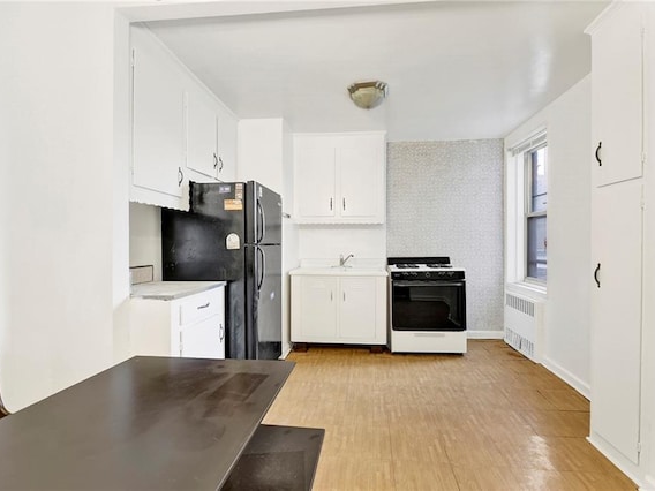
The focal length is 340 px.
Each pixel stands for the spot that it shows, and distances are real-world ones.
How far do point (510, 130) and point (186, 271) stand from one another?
144 inches

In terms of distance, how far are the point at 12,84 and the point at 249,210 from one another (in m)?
1.39

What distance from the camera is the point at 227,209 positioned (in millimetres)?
2572

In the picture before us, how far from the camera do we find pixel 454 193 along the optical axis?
4112mm

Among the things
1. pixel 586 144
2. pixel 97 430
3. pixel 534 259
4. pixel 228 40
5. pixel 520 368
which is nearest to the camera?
pixel 97 430

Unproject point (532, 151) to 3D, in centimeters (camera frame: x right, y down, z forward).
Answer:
(230, -106, 372)

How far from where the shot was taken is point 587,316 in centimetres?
252

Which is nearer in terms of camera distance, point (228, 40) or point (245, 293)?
point (228, 40)

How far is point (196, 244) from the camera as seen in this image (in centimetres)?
258

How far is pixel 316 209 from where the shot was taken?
403 centimetres

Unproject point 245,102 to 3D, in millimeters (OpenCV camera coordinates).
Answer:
(-733, -1287, 3092)

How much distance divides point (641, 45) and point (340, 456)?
100 inches

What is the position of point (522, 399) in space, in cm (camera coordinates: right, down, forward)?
(147, 116, 250)

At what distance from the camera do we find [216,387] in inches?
35.2

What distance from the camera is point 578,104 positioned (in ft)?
8.61

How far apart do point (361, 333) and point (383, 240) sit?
3.93 feet

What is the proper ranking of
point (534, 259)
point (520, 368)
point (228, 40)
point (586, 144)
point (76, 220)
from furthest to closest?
point (534, 259)
point (520, 368)
point (586, 144)
point (228, 40)
point (76, 220)

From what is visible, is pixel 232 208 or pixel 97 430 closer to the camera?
pixel 97 430

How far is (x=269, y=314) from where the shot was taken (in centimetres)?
298

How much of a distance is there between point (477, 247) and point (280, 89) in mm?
2867

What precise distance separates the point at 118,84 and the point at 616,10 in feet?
8.35

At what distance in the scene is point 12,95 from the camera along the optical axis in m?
1.79

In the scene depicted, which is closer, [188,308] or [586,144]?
[188,308]
